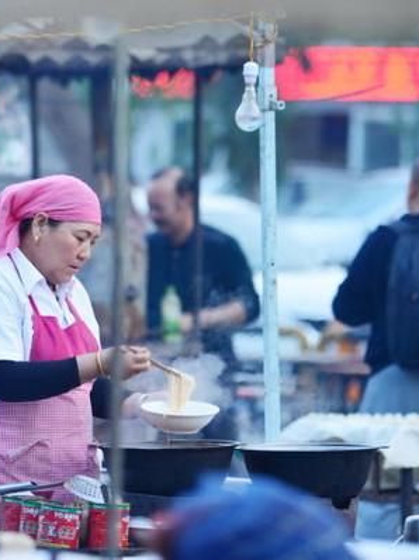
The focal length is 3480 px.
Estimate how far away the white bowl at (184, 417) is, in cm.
1093.7
